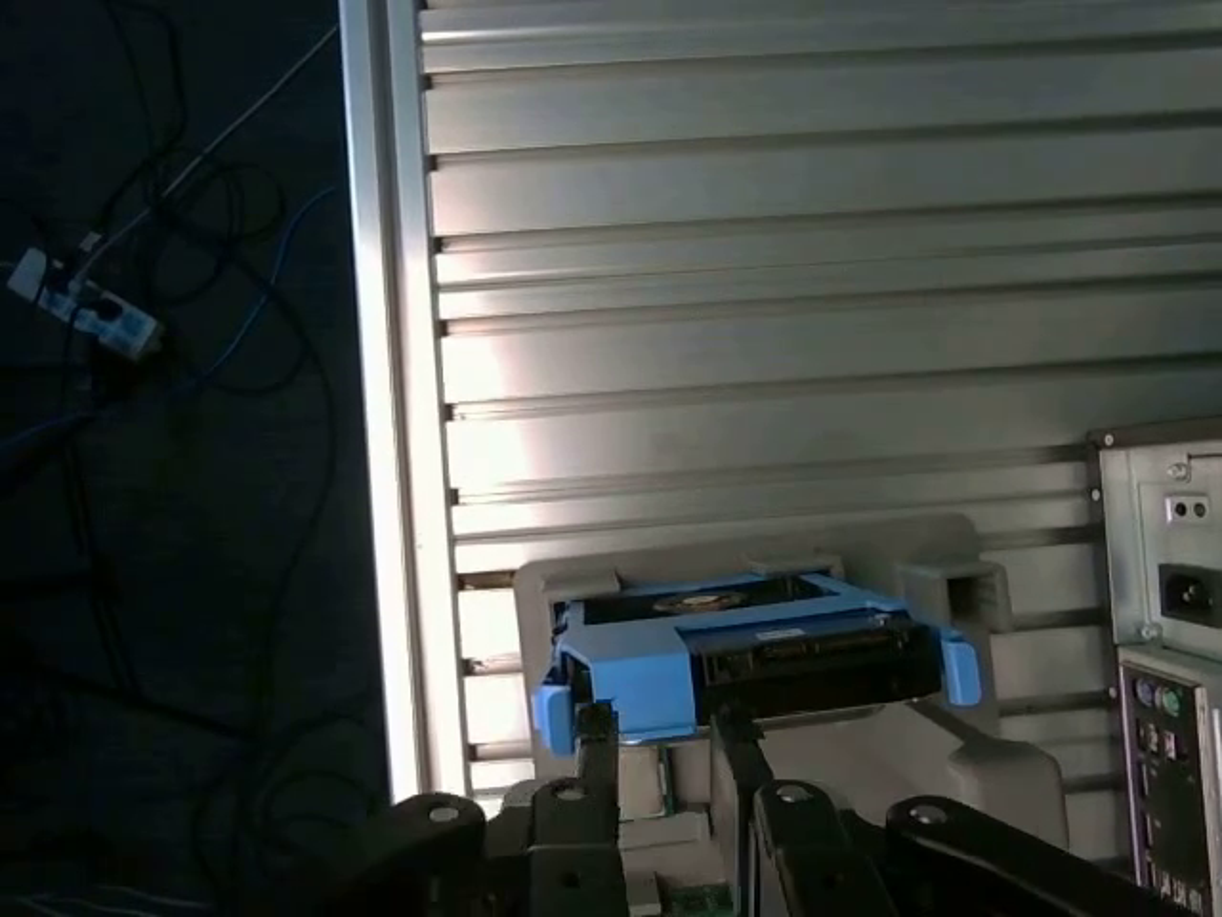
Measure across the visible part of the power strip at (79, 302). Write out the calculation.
Actual size ≈ 24.4 cm
Opposite edges: (14, 264), (155, 348)
Size in pixels = sqrt((155 - 14)^2 + (348 - 264)^2) = 164 px
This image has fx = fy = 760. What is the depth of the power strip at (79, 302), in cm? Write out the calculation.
Distance = focal length * actual size / size in pixels = 760 * 24.4 / 164 = 113.1 cm
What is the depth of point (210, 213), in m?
1.18
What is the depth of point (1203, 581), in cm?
31.3
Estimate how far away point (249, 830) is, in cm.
115.1
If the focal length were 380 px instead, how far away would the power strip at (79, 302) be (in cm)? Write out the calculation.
Distance = focal length * actual size / size in pixels = 380 * 24.4 / 164 = 56.5 cm
